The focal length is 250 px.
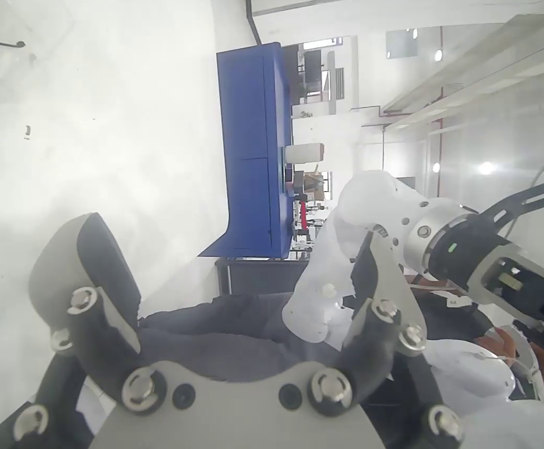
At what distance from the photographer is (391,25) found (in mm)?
4082

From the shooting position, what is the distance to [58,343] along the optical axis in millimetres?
66

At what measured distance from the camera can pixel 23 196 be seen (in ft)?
0.569

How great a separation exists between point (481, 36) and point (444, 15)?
1307 millimetres

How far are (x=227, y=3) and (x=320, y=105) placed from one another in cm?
399.8

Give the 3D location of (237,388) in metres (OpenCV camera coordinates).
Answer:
(-0.008, 0.040, 0.060)

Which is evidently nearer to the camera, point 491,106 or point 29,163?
point 29,163

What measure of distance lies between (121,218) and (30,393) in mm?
187

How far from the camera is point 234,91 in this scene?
0.705 m

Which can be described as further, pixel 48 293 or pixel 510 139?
pixel 510 139

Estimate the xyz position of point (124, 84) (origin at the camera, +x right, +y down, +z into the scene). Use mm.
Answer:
(-185, -177, 291)

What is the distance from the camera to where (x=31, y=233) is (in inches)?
7.06

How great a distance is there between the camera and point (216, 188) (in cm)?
62.1

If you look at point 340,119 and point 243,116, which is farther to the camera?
point 340,119

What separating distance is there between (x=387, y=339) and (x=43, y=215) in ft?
0.853

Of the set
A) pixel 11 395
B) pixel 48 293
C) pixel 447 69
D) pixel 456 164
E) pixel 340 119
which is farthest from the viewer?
pixel 340 119

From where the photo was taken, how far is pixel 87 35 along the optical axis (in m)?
0.231

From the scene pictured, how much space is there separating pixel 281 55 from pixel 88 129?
0.738 meters

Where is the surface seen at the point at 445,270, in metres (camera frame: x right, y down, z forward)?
(0.152, 0.040, 0.234)

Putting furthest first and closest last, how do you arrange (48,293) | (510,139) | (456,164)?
1. (456,164)
2. (510,139)
3. (48,293)

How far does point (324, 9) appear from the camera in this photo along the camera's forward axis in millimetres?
3783

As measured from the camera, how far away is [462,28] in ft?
15.569

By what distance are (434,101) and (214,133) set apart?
21.640 ft
